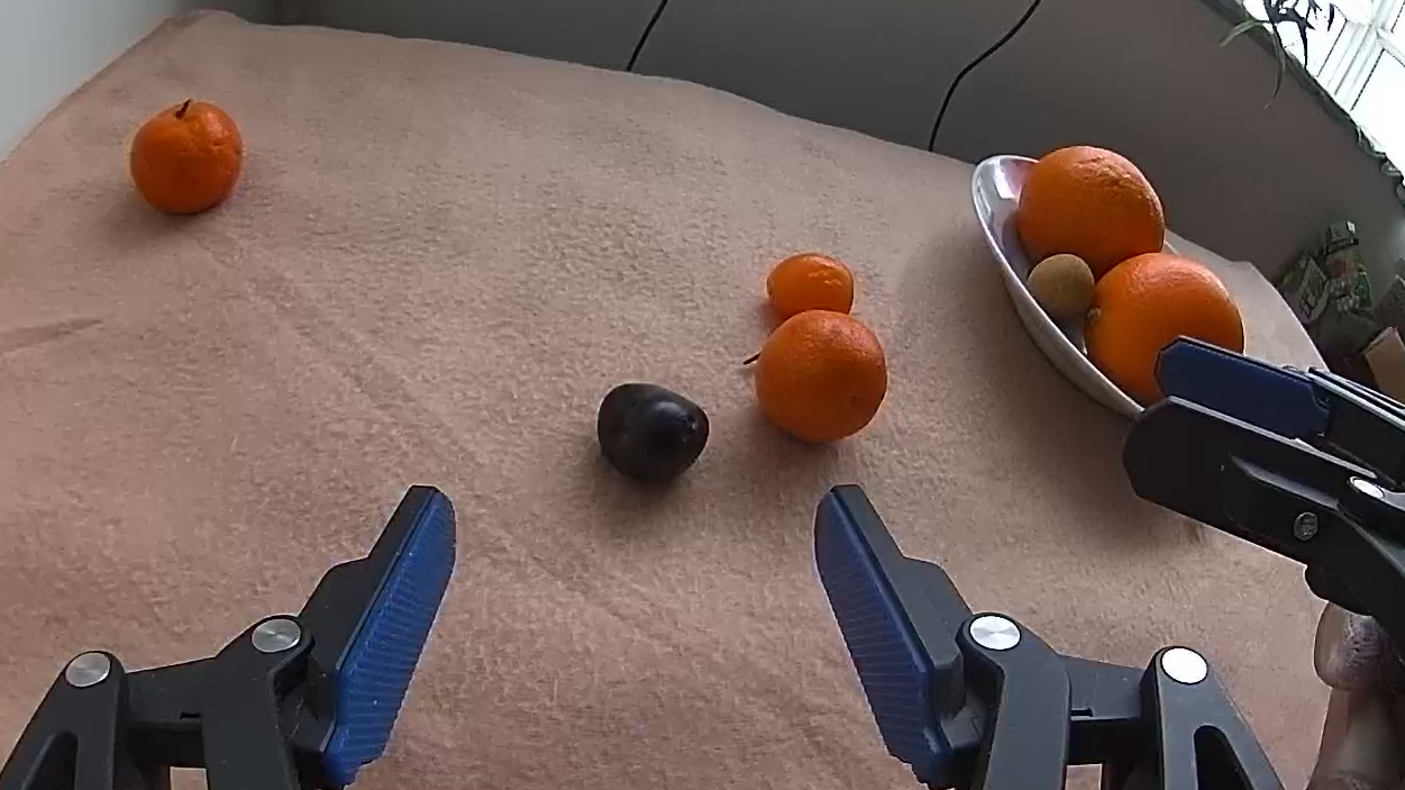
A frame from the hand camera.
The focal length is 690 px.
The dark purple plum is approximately 2.7 cm in width.
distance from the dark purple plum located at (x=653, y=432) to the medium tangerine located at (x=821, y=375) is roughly 4.8 cm
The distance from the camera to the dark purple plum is 16.2 cm.
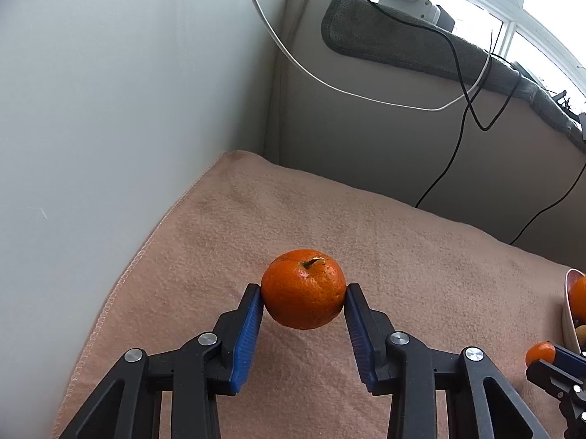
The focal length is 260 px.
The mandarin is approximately 3.8 cm in width.
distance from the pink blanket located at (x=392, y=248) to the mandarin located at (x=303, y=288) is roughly 11.9 cm
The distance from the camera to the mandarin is 10.4 cm.
